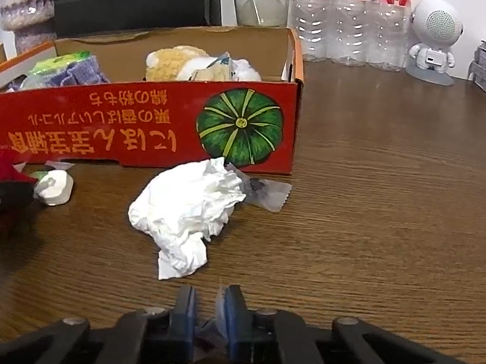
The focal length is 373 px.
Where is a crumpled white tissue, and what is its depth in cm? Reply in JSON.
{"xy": [189, 209], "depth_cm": 19.2}
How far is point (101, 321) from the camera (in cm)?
17.3
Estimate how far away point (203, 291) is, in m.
0.19
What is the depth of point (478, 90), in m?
0.47
